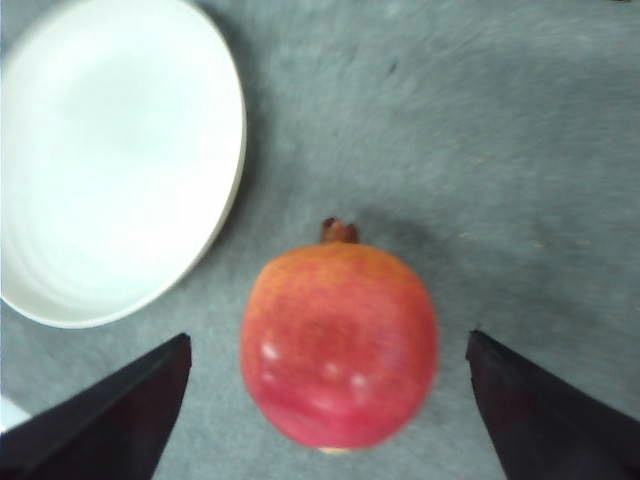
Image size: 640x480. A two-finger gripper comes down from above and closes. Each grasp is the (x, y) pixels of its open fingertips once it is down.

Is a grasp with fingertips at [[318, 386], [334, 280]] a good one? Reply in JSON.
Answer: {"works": false, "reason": "too_narrow"}

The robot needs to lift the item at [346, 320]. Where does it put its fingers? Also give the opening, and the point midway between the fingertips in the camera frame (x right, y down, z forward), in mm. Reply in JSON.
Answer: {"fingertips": [[324, 219], [366, 466]], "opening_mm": 90, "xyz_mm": [6, 36, 168]}

